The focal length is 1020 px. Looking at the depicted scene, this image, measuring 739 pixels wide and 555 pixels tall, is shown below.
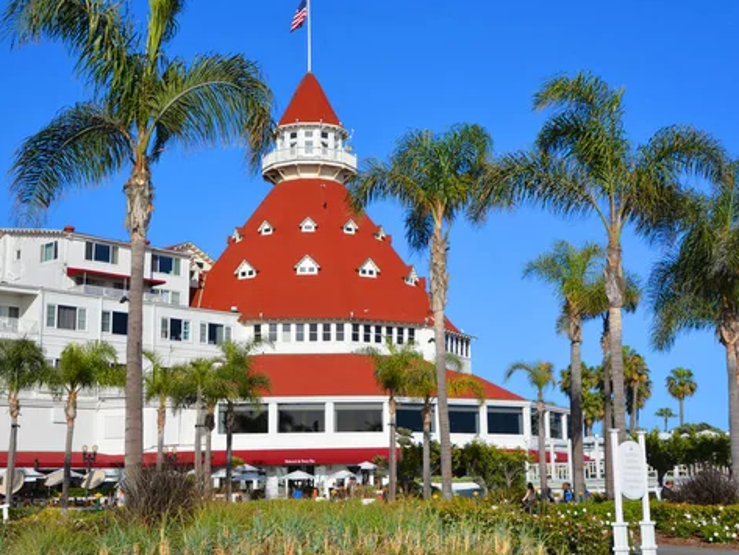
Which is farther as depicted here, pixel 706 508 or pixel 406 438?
pixel 406 438

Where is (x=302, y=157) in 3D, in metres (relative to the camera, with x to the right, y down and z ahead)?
(-4.96, -8.90, 75.56)

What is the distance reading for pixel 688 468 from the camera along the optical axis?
189 ft

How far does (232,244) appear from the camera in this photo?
2957 inches

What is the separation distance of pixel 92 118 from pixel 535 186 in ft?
41.6

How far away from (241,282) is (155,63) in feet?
160

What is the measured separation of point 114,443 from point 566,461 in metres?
29.1

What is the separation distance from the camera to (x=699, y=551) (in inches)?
888

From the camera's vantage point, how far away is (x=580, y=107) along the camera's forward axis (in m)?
28.8

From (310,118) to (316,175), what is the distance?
4.54 m

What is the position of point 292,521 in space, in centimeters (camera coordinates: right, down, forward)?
(-126, 401, 1689)

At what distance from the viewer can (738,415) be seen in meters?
31.3

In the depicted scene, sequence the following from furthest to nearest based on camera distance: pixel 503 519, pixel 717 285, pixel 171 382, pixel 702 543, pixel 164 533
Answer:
pixel 171 382 > pixel 717 285 > pixel 702 543 > pixel 503 519 > pixel 164 533

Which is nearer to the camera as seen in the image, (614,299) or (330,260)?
(614,299)

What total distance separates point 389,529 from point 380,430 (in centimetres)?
4176

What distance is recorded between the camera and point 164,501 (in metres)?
17.8

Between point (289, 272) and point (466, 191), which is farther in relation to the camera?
point (289, 272)

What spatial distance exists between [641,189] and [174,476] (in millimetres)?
15679

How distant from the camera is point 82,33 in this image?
22.3 m

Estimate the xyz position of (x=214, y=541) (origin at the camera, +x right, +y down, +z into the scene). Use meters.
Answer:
(-2.40, 4.10, 15.97)

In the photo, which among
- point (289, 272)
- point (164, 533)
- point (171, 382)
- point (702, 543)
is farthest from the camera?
point (289, 272)

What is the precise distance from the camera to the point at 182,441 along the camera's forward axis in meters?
62.1

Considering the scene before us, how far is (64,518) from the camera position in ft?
64.5
